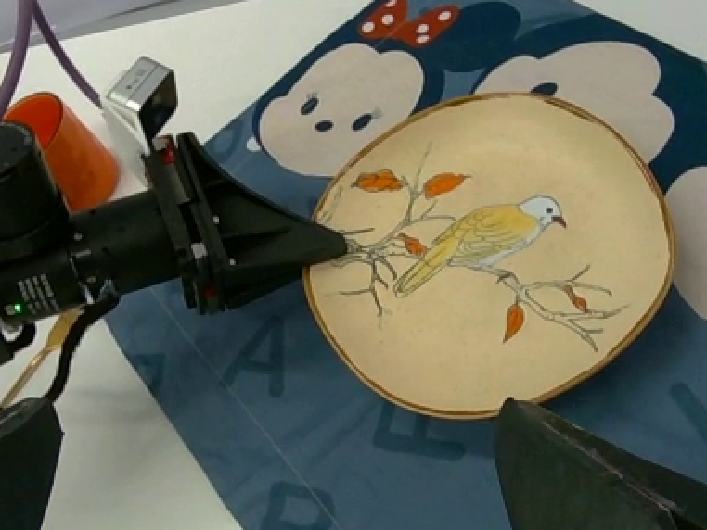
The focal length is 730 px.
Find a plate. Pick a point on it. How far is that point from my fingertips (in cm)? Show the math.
Where the fingertips would meet: pixel (272, 411), depth ~ 14.9 cm
Plate: pixel (507, 228), depth ~ 42.0 cm
Forward = object depth - fingertip depth = 42.0 - 14.9 = 27.1 cm
Right of the fingertips ~ 13.5 cm
Down from the fingertips ~ -6.7 cm
Distance = sqrt(forward**2 + right**2 + down**2) = sqrt(27.1**2 + 13.5**2 + (-6.7)**2) = 31.0 cm
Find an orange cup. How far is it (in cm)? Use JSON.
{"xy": [86, 173], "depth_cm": 63.5}
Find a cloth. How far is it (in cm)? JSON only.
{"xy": [366, 501], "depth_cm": 42.8}
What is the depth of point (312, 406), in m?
0.472
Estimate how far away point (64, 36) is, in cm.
86.7
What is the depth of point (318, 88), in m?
0.603
